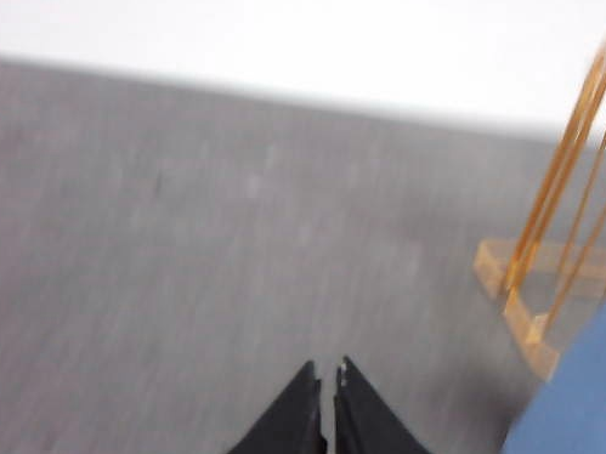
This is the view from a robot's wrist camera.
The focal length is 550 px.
The photo places the surface at (126,289) at a depth of 33.8 centimetres.
Measured from the camera, the surface at (566,429) is 23.2 centimetres away.
Between the surface at (247,3) and the surface at (373,430), the one lying at greater depth is the surface at (247,3).
The camera depth at the surface at (573,414) is 22.9 centimetres.
When the surface at (549,260) and the surface at (435,441) are compared by distance to the camera, the closer is the surface at (435,441).
